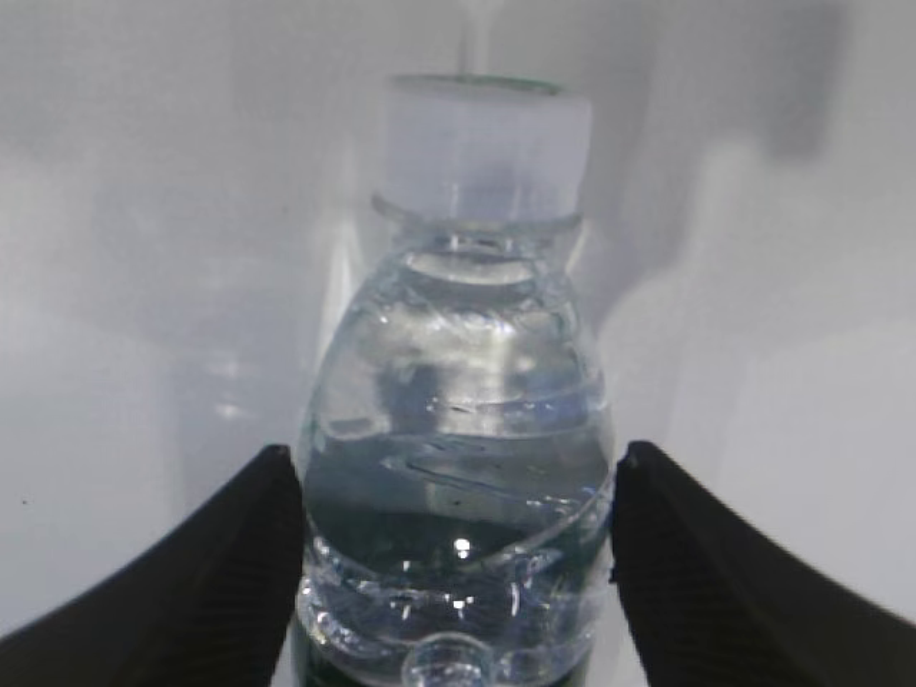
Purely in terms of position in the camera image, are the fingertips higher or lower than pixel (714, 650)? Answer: higher
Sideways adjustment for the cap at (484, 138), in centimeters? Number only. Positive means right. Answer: 0.6
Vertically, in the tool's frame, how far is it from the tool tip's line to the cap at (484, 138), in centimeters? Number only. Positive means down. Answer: -4.9
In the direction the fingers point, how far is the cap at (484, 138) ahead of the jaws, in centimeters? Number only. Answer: 3.1
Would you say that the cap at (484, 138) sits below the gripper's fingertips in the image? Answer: no
